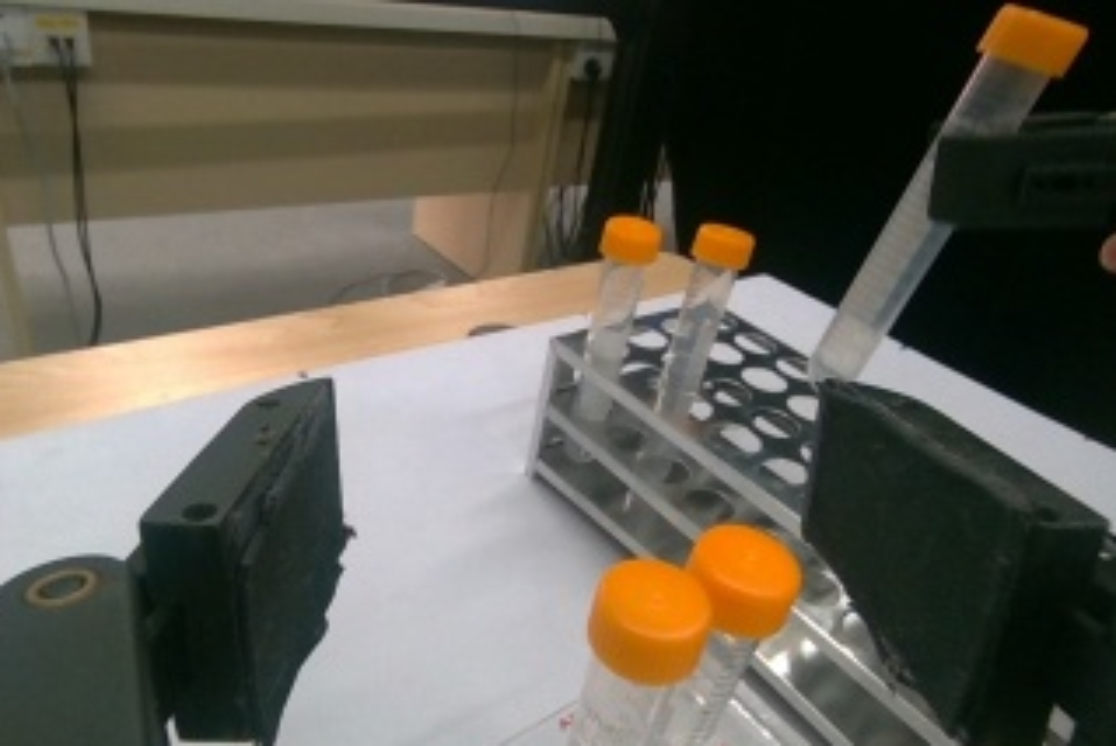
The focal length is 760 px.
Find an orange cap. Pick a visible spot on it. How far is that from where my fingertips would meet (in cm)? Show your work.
Where the fingertips would meet: pixel (564, 434), depth: about 11.2 cm
Orange cap: pixel (648, 611), depth: about 13.1 cm
Forward = object depth - fingertip depth = 13.1 - 11.2 = 1.9 cm
Right of the fingertips: about 1.6 cm
Down from the fingertips: about 3.1 cm
Total distance = sqrt(forward^2 + right^2 + down^2) = sqrt(1.9^2 + 1.6^2 + 3.1^2) = 4.0 cm
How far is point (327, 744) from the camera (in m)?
0.233
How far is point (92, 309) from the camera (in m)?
1.718
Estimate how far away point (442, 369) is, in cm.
42.9
